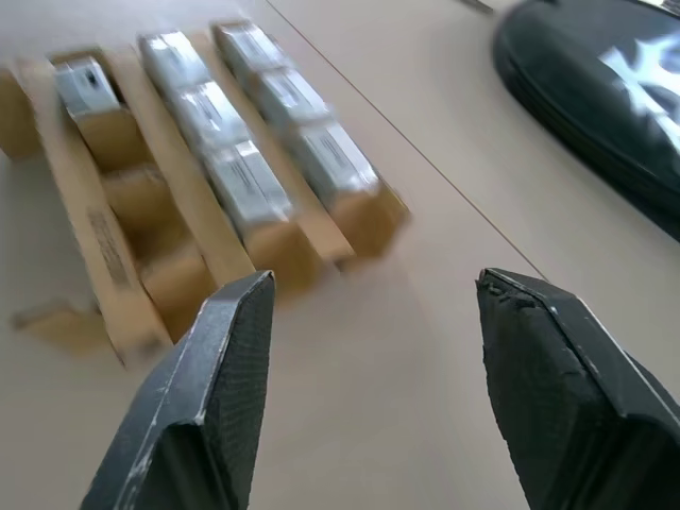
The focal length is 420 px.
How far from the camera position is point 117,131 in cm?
20.4

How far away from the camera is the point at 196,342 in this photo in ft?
0.22

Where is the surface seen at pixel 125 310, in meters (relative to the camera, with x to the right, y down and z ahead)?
(-0.080, 0.021, 0.160)

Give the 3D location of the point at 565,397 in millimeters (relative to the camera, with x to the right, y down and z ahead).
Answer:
(34, 21, 62)

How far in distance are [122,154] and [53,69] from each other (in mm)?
61

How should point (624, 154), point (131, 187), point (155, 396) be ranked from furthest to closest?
point (624, 154) > point (131, 187) > point (155, 396)

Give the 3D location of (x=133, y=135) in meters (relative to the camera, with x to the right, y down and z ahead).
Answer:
(-0.101, -0.060, 0.209)

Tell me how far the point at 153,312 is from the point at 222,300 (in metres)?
0.10

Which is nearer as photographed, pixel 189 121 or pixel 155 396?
pixel 155 396

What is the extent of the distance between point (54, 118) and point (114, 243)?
0.282 ft

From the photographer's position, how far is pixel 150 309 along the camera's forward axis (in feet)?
0.53

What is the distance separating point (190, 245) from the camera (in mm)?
179

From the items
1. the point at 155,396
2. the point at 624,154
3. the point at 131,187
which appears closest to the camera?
the point at 155,396

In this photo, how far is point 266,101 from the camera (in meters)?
0.22

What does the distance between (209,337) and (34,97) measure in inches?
8.69

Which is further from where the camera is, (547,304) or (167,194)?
(167,194)

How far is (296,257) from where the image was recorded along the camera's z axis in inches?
7.48

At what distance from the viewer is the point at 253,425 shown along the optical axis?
0.08 metres

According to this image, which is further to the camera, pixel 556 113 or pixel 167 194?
pixel 556 113

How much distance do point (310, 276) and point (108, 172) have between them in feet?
0.38

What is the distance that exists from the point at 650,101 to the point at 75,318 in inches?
13.78

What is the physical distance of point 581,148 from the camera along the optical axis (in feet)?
0.95

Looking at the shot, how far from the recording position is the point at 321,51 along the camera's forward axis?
1.116ft
